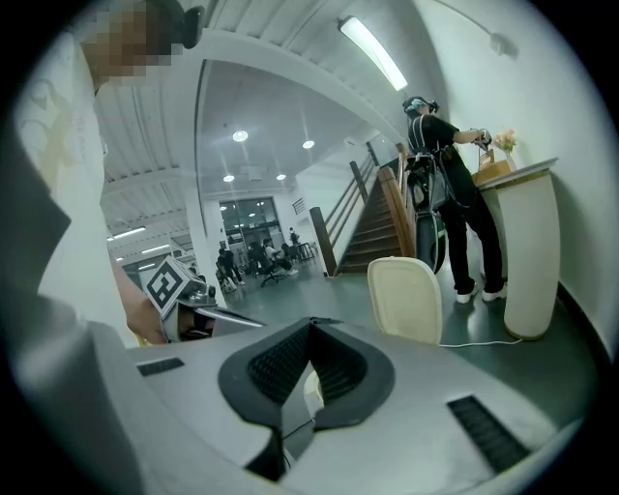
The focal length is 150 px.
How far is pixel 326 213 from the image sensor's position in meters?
2.960

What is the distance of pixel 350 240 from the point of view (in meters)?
3.121

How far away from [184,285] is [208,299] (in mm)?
61

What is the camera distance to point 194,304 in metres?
0.177

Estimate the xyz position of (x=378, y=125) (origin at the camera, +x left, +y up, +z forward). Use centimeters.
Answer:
(-132.1, 231.0, 218.2)

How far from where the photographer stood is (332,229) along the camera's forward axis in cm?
284.5

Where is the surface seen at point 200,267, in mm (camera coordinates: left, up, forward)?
(1878, -379, 2165)

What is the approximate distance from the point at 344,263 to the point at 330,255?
31.8 cm

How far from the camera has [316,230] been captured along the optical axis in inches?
106.43

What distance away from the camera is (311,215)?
8.816 feet

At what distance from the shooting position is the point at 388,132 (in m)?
2.458

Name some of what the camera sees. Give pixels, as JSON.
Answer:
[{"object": "person", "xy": [451, 163]}, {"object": "pale counter", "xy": [526, 252]}]

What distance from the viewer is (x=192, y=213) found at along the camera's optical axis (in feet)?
7.250
